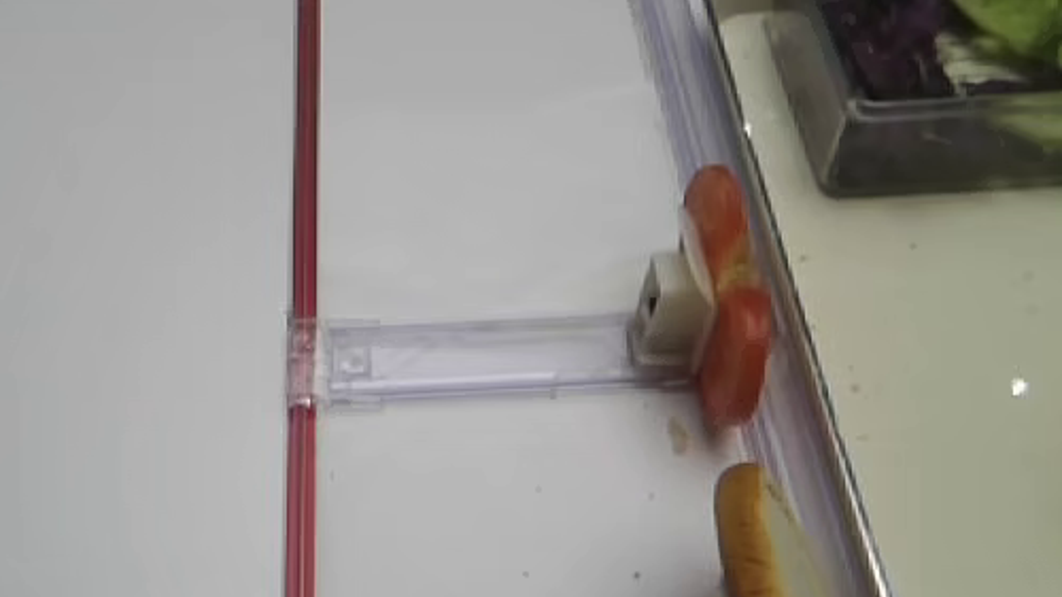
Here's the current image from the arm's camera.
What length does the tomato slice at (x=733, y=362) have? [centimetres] 4.9cm.
